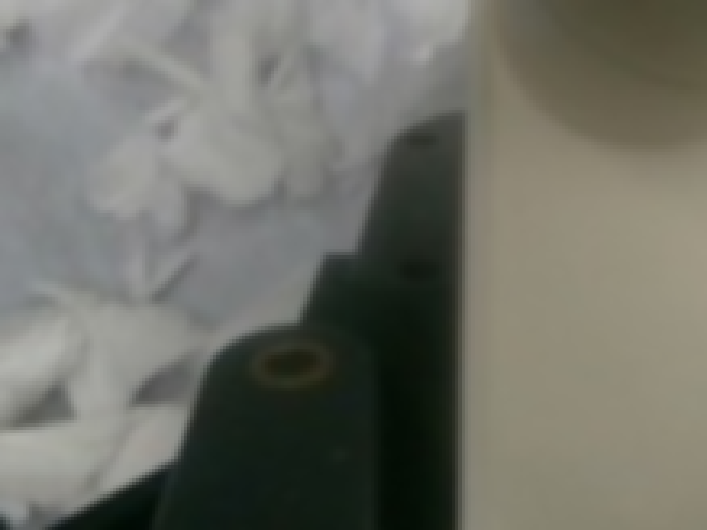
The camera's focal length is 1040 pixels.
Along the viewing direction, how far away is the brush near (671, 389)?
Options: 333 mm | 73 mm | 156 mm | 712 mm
73 mm
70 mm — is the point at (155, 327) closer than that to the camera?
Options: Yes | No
No
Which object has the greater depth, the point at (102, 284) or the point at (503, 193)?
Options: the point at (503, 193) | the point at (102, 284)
the point at (102, 284)
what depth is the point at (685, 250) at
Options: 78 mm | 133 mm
78 mm
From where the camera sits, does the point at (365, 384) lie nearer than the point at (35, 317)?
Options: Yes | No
Yes
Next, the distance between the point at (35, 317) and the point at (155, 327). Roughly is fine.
17 mm
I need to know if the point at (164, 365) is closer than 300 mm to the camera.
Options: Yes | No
Yes
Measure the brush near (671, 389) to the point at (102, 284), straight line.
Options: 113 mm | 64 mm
113 mm
